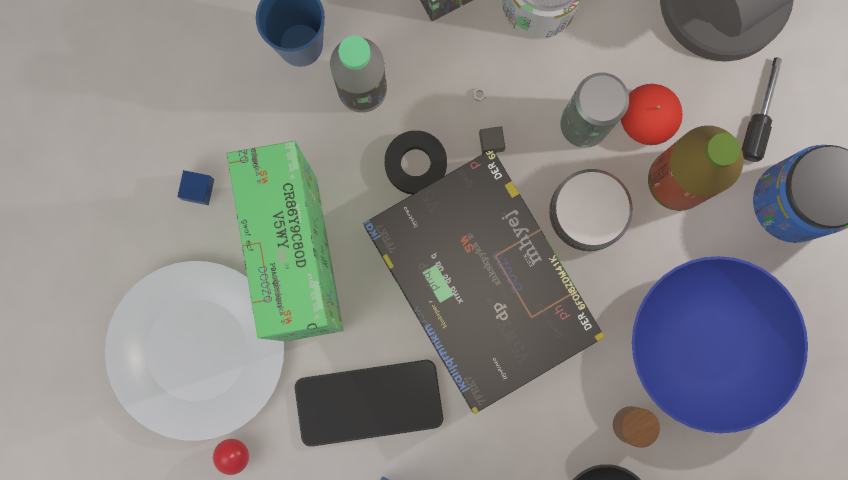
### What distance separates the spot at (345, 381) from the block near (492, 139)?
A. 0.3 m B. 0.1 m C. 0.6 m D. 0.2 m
A. 0.3 m

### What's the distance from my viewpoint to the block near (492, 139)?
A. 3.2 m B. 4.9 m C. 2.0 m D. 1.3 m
D. 1.3 m

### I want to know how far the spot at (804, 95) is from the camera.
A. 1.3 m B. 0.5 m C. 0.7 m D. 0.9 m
A. 1.3 m

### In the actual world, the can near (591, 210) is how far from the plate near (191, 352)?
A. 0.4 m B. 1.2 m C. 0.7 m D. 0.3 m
A. 0.4 m

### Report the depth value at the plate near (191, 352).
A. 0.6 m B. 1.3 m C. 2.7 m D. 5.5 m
B. 1.3 m

